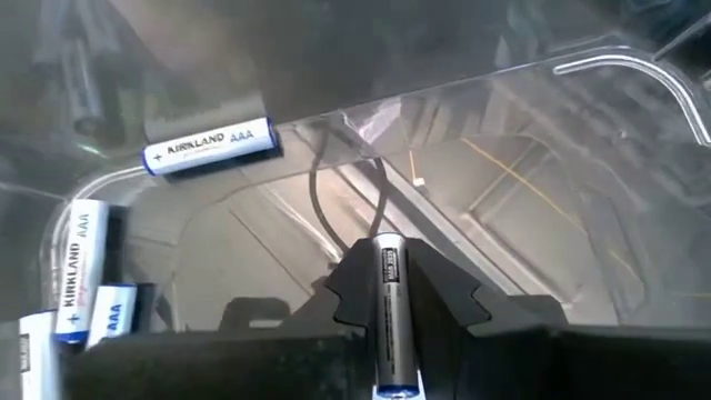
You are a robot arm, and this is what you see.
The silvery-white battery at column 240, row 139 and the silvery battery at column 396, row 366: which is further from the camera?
silvery-white battery
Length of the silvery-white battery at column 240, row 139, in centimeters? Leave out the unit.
4.8
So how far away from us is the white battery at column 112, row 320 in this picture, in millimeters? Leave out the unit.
112
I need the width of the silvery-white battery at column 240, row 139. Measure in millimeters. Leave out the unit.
11
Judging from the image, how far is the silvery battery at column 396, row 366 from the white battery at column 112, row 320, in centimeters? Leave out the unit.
9.1
